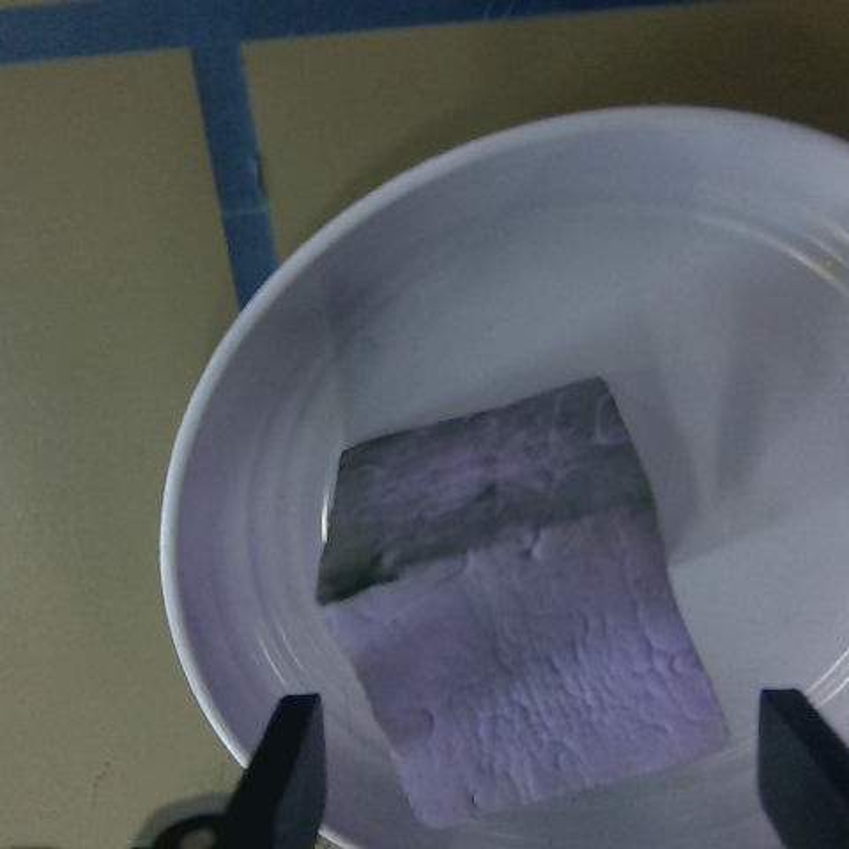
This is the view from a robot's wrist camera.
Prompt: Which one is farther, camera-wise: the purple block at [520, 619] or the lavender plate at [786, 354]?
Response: lavender plate

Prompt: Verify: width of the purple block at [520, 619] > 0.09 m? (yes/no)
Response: no

